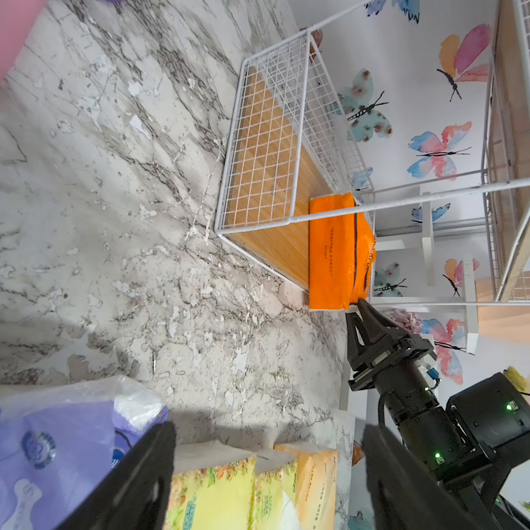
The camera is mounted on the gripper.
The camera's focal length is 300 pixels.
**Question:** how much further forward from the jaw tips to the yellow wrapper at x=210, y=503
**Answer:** Depth-wise, along the approach, the yellow wrapper at x=210, y=503 lies in front of the fingers by 4.5 centimeters.

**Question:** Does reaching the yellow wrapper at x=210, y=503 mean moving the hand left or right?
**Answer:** The side of the gripper that the yellow wrapper at x=210, y=503 is on is the left.

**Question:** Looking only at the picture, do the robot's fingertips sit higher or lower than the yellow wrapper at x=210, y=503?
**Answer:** The robot's fingertips are higher in the picture.

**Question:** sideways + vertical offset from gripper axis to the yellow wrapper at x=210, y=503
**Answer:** Aligning the claw with the yellow wrapper at x=210, y=503 in the gripper's frame takes 3.8 centimeters left and 12.4 centimeters down.

